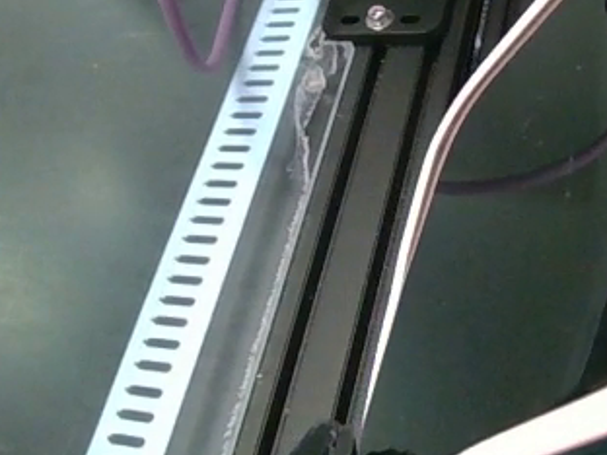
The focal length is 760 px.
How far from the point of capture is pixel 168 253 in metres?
0.39

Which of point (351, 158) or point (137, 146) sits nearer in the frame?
point (351, 158)

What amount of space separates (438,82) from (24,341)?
0.802 ft

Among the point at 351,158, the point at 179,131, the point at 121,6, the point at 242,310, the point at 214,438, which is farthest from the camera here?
the point at 121,6

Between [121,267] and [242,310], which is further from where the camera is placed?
[121,267]

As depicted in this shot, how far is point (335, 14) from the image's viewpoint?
1.399 ft

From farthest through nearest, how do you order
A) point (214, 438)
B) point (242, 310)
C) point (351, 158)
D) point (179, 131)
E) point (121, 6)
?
point (121, 6)
point (179, 131)
point (351, 158)
point (242, 310)
point (214, 438)

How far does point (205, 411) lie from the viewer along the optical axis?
34.4 cm

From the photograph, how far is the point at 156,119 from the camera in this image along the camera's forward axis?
0.45m

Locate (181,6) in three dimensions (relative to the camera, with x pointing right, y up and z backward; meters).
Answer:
(-0.075, 0.139, -0.488)

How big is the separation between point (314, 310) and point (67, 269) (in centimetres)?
14.0

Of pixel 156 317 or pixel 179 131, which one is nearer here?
pixel 156 317

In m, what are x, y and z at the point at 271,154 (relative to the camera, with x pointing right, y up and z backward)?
(-0.016, 0.038, -0.403)

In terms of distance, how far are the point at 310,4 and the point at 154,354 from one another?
21.9 centimetres

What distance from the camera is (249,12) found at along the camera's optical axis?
1.521ft

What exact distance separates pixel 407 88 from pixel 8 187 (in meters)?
0.23

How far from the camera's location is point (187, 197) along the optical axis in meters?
0.41

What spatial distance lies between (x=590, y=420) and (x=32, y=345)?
379 millimetres

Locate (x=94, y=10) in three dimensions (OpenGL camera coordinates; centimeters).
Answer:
(-13.5, 14.2, -51.5)

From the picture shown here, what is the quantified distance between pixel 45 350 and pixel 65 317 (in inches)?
0.70

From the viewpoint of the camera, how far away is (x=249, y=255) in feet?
1.23

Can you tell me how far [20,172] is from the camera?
1.512 feet

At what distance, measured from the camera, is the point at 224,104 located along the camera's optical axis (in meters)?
0.43
